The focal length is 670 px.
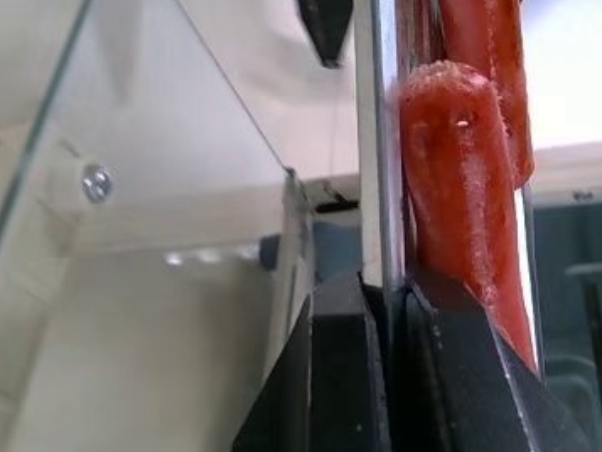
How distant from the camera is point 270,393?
0.232 feet

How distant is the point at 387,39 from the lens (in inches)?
3.88

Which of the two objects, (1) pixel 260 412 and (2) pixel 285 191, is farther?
(2) pixel 285 191

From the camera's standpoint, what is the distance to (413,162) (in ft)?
0.313

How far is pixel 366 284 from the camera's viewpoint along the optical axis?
0.090 m

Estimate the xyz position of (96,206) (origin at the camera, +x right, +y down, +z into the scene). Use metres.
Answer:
(-0.065, -0.006, 0.216)

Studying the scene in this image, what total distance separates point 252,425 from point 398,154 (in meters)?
0.046

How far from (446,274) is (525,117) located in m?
0.042

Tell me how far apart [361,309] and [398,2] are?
2.11 inches

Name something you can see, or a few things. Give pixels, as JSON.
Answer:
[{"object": "glass door", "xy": [64, 334]}]

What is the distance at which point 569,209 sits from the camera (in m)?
0.264

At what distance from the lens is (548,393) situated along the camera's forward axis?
2.56 inches

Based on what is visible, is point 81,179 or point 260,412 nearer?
point 260,412

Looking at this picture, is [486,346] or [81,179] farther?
[81,179]

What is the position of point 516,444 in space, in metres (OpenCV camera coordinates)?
(0.020, 0.020, 0.059)

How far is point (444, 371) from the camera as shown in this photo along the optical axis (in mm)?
66

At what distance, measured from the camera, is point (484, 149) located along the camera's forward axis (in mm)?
94
